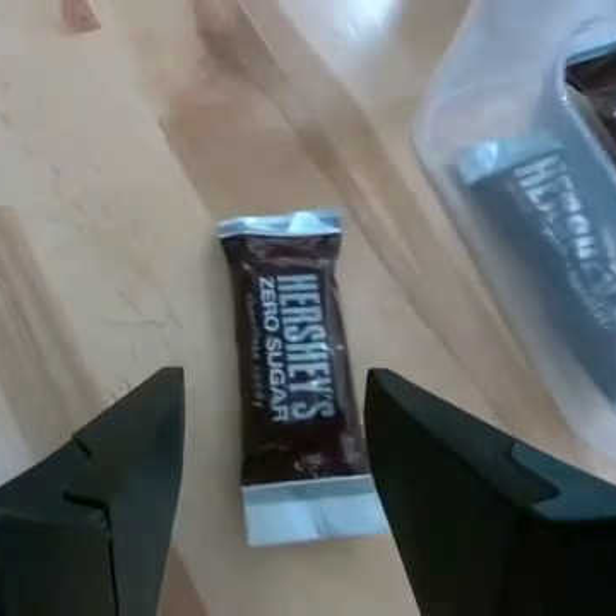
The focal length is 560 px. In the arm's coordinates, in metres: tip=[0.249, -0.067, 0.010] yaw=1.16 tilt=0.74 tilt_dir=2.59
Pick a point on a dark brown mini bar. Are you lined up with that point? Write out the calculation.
Dark brown mini bar: at (288, 385)
Where the gripper would land if it went straight down: (271, 418)
Gap right in the image ≈ 0.004 m
Gap up in the image ≈ 0.007 m
Image right, in the arm's axes = (cos(yaw), sin(yaw)) = (cos(1.16), sin(1.16)) = (0.399, 0.917)
Image up, in the arm's axes = (-sin(yaw), cos(yaw)) = (-0.917, 0.399)
Move = gap right × image right + gap up × image up = 0.004 × (0.399, 0.917) + 0.007 × (-0.917, 0.399) = (-0.005, 0.006) m
Goal = tip + move = (0.249, -0.067) + (-0.005, 0.006) = (0.244, -0.061) m
Distance to move = √((-0.005)² + 0.006²) = 0.008 m
Lined up (within 0.02 m)? 0.008 < 0.02, so yes
